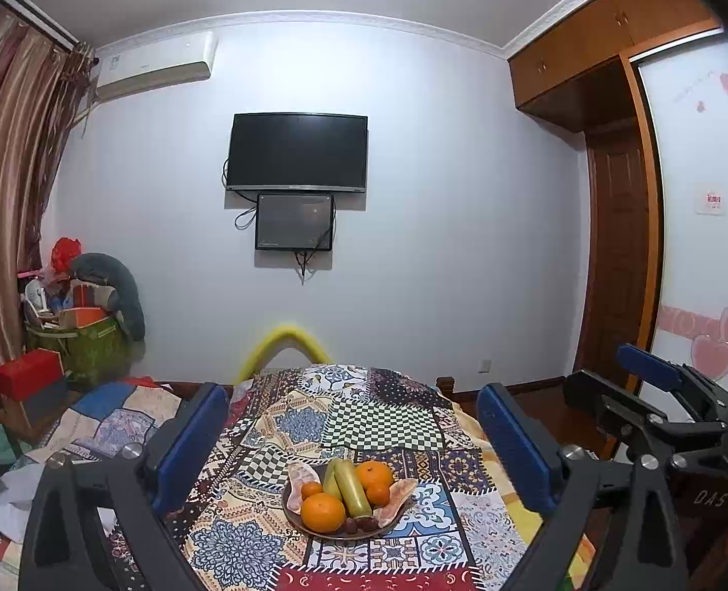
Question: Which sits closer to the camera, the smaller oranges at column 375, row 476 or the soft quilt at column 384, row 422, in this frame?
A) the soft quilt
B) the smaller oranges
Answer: B

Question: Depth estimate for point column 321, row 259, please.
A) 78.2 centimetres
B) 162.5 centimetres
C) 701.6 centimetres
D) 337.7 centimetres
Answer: B

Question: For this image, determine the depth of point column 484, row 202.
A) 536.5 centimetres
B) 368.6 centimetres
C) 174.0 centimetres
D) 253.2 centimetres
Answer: C

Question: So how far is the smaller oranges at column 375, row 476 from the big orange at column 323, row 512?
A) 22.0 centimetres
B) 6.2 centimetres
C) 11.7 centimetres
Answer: C

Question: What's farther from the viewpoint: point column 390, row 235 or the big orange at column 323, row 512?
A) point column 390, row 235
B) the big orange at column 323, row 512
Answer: A

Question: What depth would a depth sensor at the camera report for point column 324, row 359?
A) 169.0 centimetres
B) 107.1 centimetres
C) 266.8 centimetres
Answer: A

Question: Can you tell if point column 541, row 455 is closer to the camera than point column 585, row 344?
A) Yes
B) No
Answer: A

